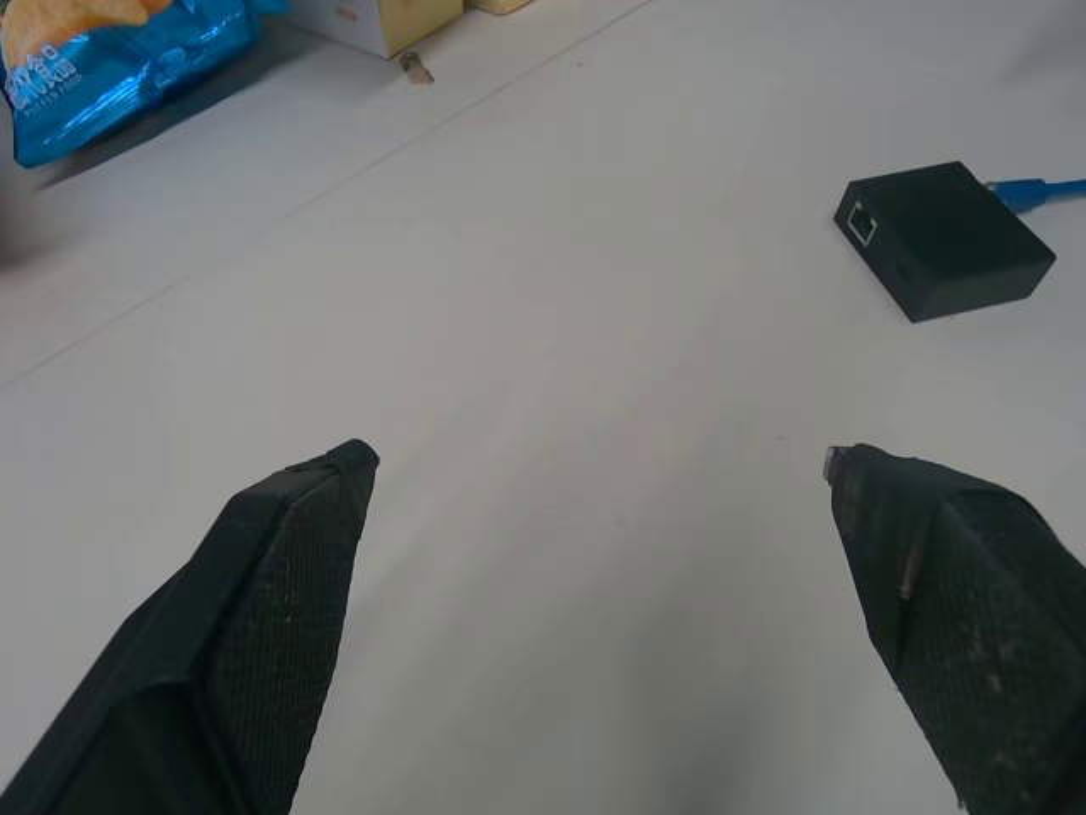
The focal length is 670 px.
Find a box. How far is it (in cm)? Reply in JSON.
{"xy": [946, 236], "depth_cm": 21.6}
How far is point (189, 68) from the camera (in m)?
0.312
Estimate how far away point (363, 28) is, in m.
0.337
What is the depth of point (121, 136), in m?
0.315
